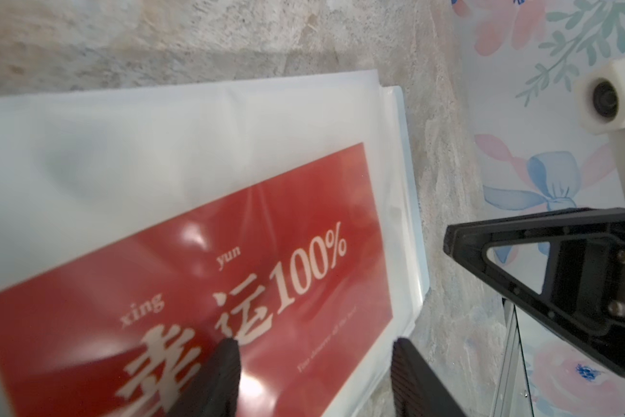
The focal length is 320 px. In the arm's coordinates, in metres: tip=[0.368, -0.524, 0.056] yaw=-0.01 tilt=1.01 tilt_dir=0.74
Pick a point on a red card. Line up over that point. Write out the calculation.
Red card: pixel (263, 268)
Spot straight below the gripper: (267, 332)
Gap right in the picture ≈ -0.003 m
Gap up in the picture ≈ 0.020 m
Picture right, in the arm's axes = (cos(yaw), sin(yaw)) = (cos(-0.01), sin(-0.01)) = (1.000, -0.010)
Picture up, in the arm's axes = (-sin(yaw), cos(yaw)) = (0.010, 1.000)
Move = gap right · picture right + gap up · picture up = -0.003 · (1.000, -0.010) + 0.020 · (0.010, 1.000) = (-0.003, 0.020) m
New position = tip + move = (0.368, -0.524) + (-0.003, 0.020) = (0.365, -0.504) m
Length of the move = √((-0.003)² + 0.020²) = 0.02022 m
Lined up already (within 0.02 m)? 0.02022 ≥ 0.02, so no
